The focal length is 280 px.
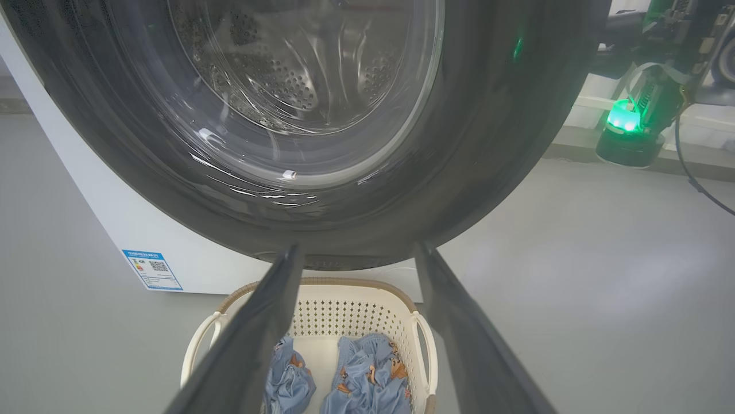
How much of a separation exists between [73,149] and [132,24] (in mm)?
185

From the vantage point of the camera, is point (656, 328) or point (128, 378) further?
point (656, 328)

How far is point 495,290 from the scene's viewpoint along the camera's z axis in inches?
23.77

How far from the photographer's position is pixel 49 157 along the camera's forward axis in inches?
32.75

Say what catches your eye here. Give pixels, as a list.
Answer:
- steel drum (287, 75)

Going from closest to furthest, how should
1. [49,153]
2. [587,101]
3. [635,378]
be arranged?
[635,378]
[49,153]
[587,101]

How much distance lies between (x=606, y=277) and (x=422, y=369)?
579 millimetres

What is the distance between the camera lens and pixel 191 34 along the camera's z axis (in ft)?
0.96

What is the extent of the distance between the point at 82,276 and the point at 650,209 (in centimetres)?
153.0

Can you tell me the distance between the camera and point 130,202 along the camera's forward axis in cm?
38.1

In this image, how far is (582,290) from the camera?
618mm

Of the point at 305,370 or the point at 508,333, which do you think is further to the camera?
the point at 508,333

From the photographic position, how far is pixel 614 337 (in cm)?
53.5

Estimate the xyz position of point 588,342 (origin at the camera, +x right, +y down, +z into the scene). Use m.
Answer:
(0.428, 0.274, 0.525)

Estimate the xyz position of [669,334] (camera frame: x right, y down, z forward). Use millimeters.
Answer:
(631, 280, 545)

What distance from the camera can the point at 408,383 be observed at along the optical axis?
0.39m

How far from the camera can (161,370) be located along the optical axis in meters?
0.43

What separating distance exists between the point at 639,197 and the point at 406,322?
1.04 metres
